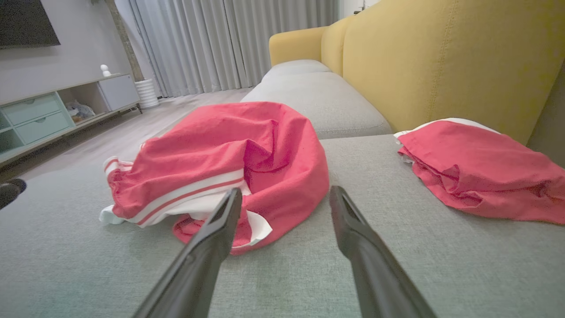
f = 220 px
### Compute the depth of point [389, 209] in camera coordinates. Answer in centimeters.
23.1 centimeters

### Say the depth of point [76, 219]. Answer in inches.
11.1 inches

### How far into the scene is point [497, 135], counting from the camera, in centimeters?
27.3 centimeters

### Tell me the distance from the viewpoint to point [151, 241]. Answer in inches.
9.0 inches

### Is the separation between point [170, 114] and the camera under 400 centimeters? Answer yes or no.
yes

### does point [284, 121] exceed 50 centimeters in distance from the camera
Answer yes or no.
no

